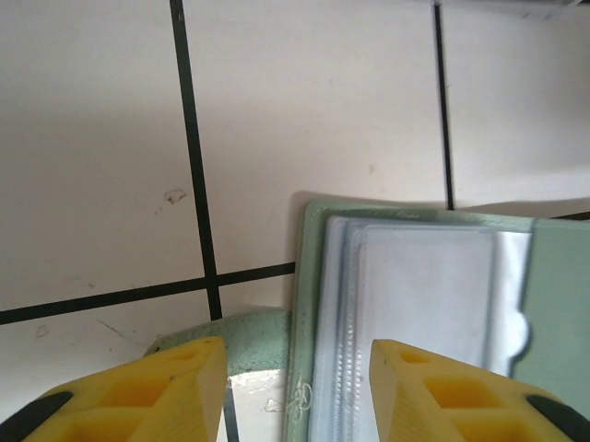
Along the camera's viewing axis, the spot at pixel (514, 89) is 16 cm out.
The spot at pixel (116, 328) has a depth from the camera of 12 cm.
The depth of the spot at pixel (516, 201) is 16 cm.
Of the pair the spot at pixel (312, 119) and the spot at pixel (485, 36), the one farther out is the spot at pixel (485, 36).
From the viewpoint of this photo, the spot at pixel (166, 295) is 12 cm away.
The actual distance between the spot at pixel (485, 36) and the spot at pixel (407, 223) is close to 9 cm.
